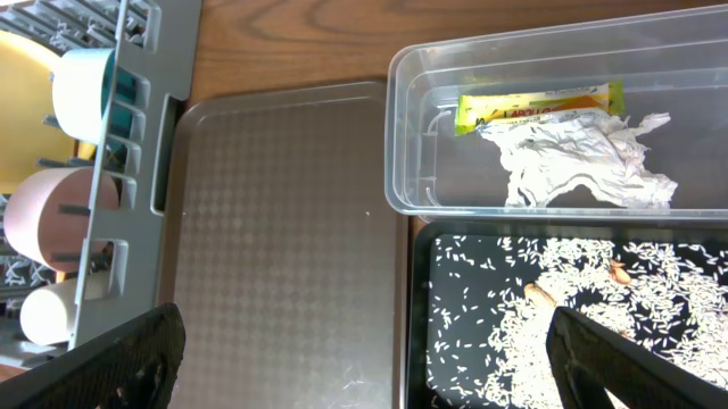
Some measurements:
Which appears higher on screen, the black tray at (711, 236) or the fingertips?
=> the black tray at (711, 236)
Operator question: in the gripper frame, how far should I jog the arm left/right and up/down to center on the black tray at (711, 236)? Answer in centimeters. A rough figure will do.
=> right by 28 centimetres, then down by 7 centimetres
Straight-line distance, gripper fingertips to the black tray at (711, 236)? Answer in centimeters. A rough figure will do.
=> 34 centimetres
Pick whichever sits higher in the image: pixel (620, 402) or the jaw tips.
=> the jaw tips
